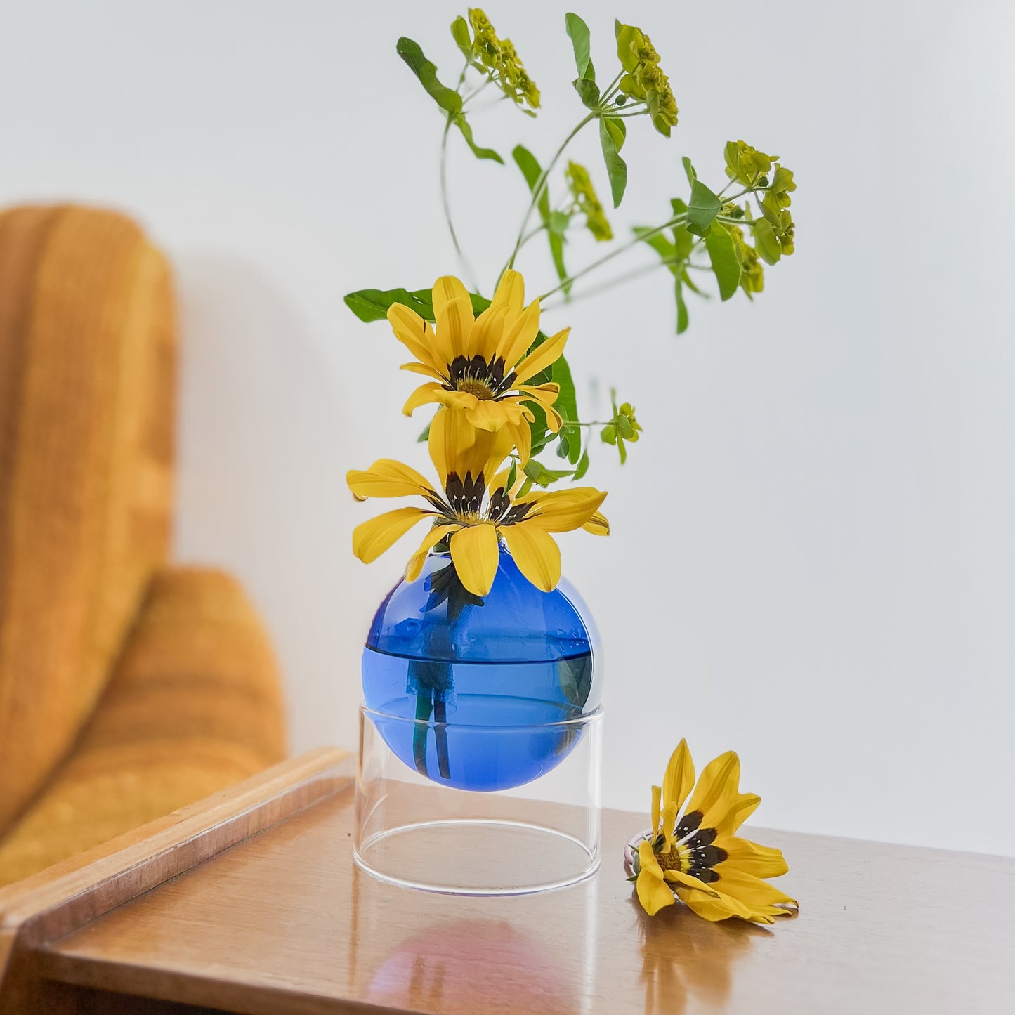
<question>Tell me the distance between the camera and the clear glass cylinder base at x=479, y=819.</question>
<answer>52.9 centimetres</answer>
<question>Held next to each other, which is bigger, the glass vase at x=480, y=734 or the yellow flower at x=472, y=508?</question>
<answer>the glass vase</answer>
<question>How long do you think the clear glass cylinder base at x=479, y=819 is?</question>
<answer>8.2 centimetres</answer>
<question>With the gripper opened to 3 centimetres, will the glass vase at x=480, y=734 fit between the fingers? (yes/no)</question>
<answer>no</answer>
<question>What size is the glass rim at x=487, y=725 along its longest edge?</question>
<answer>7.8 centimetres</answer>
